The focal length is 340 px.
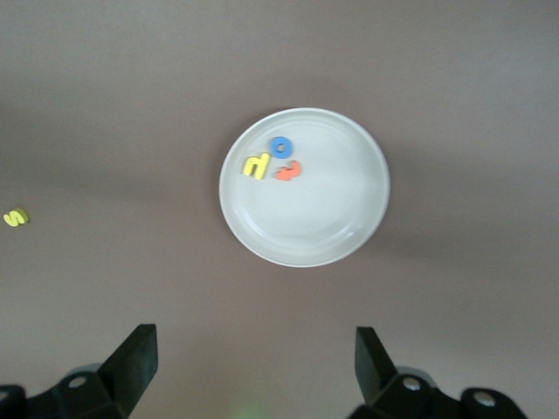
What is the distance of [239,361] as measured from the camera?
20.82 inches

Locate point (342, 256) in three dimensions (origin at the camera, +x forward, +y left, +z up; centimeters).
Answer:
(43.2, -7.8, -5.8)

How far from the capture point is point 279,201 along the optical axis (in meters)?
0.423

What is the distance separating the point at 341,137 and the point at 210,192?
0.173 meters

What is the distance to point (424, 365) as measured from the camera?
0.518 meters

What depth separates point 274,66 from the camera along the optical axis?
0.371 metres

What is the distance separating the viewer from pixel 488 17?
0.348m

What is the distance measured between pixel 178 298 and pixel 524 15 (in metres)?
0.538

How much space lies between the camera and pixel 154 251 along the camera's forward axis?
18.17 inches

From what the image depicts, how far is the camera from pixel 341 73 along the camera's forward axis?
0.372 m

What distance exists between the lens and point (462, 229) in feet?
1.427

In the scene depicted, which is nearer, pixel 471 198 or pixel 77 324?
pixel 471 198

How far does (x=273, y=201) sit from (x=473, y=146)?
24.7 cm

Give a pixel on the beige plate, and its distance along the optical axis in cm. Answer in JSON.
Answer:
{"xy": [305, 218], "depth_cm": 43.2}

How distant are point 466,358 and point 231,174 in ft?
1.470

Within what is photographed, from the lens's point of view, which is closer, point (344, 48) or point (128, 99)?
point (344, 48)

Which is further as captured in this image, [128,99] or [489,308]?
[489,308]

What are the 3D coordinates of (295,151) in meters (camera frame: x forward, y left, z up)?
(0.399, -0.016, 0.070)
